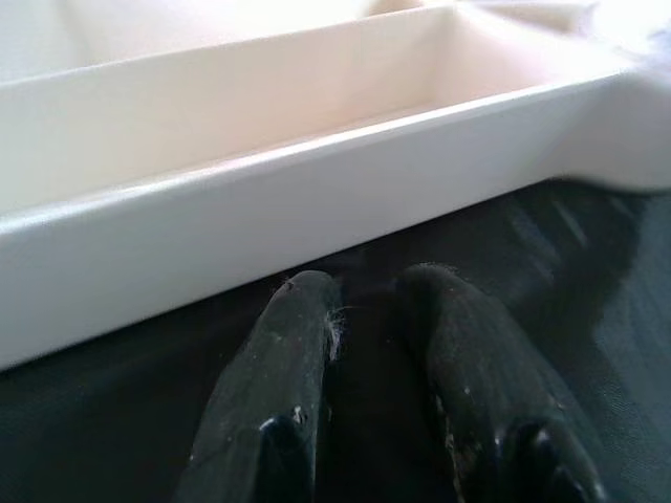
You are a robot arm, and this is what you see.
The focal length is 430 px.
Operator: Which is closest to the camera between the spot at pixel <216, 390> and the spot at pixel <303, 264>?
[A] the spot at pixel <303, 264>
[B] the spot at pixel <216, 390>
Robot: B
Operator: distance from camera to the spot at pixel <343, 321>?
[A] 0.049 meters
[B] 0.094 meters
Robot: B
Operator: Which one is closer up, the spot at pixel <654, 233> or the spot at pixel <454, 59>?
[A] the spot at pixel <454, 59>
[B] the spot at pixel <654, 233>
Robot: B
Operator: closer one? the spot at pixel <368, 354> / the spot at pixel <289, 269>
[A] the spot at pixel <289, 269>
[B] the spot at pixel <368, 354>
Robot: B
